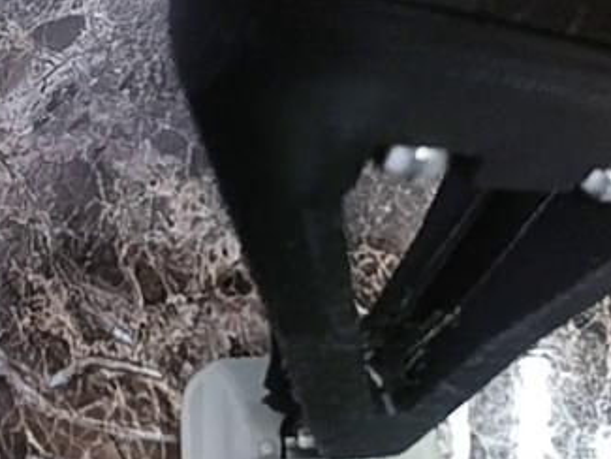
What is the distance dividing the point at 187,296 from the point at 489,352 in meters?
0.080

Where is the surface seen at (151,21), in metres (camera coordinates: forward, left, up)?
(0.186, 0.047, 0.063)

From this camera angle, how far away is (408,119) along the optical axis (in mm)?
47

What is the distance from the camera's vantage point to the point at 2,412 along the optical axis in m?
0.129

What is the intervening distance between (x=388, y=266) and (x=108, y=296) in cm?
6.6

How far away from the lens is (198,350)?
0.139 meters

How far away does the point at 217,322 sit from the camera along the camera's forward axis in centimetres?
14.2

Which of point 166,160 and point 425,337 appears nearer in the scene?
point 425,337

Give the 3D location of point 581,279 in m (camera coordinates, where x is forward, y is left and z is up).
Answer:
(0.071, -0.032, -0.006)

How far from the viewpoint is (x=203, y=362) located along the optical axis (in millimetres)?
137

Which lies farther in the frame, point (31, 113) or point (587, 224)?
point (31, 113)

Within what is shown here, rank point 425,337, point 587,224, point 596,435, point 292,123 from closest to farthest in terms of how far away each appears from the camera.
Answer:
point 292,123, point 587,224, point 425,337, point 596,435

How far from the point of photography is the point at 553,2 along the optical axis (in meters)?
0.041

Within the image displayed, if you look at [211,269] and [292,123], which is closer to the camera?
[292,123]

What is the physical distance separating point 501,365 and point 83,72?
0.468ft

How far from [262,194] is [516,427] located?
10.5cm

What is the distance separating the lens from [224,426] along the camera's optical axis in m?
0.113

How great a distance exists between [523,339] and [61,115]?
0.449 ft

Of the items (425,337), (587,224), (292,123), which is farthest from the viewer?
(425,337)

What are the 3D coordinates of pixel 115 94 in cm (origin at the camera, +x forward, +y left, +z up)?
(17.2, 5.3, 3.7)

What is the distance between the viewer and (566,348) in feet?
0.466

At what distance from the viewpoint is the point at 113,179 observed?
0.158 meters

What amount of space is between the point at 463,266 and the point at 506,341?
0.012 m
